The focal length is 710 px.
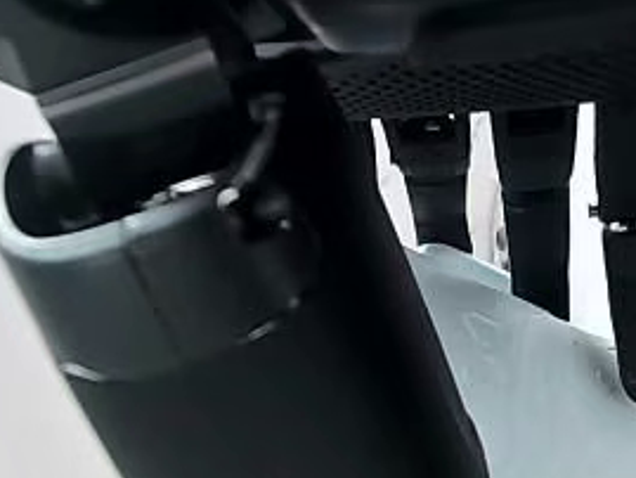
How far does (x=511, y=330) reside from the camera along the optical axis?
0.137 meters

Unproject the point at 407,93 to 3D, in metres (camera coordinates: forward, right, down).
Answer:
(0.086, 0.011, -0.017)

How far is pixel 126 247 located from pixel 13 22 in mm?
18

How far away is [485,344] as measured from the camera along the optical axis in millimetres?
137

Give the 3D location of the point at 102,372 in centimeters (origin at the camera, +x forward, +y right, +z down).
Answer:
(6.6, -1.8, 1.2)

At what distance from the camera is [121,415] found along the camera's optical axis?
6.7 cm

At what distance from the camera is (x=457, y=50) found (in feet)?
0.215

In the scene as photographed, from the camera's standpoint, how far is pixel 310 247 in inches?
2.42

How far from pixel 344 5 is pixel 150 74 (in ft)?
0.052

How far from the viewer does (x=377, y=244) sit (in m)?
0.068

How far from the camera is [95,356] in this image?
6.5 cm

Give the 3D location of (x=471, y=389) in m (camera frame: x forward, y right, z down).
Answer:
(0.139, 0.031, 0.030)

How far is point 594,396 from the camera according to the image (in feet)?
0.446

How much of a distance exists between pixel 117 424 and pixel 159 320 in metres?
0.013

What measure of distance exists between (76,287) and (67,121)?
1.3 centimetres

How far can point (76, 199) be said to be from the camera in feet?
0.217
